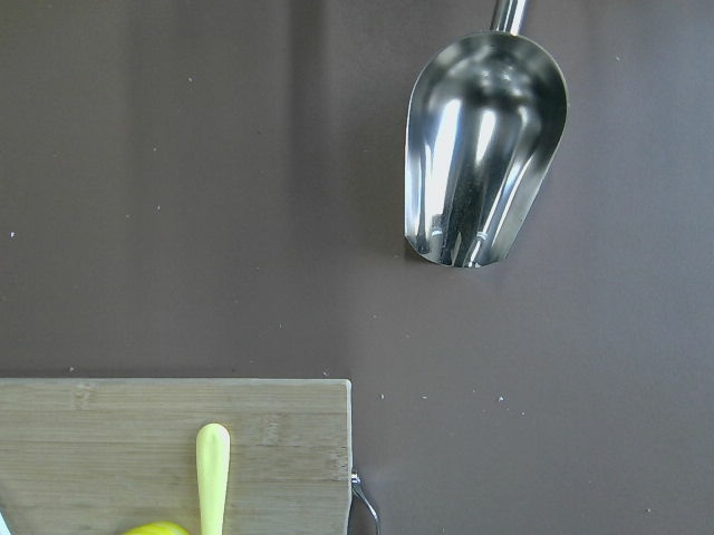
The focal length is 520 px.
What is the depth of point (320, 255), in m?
0.36
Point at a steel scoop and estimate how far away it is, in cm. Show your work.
Position in the image: (483, 166)
Edge pixels: (407, 129), (560, 137)
Span in pixels = sqrt((560 - 407)**2 + (137 - 129)**2) = 153 px
Actual span ~ 9.4 cm
Depth = focal length * actual span / span in pixels = 520 * 9.4 / 153 = 31.9 cm
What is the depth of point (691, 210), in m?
0.34
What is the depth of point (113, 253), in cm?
37.4
